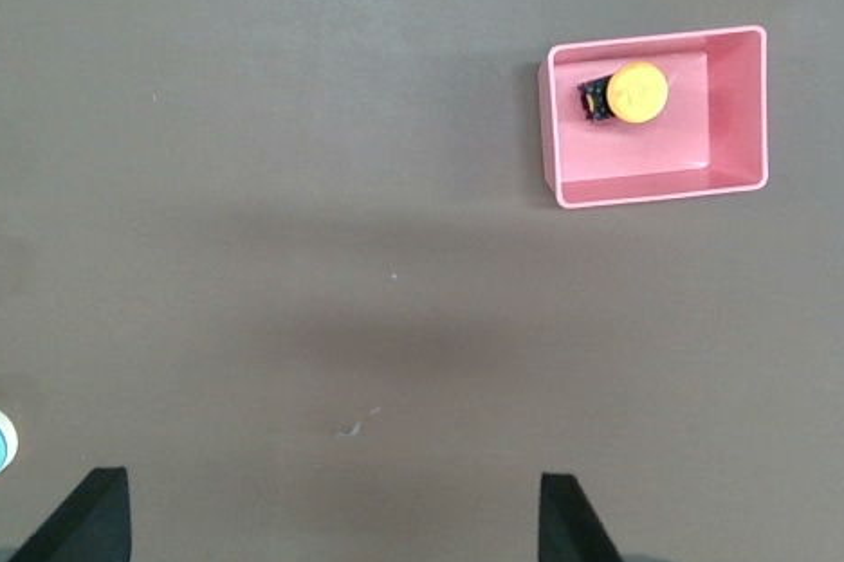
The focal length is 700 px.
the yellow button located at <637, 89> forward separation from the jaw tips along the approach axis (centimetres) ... 30.1
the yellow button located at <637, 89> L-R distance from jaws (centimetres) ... right 17.6
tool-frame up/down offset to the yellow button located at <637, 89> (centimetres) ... up 12.1
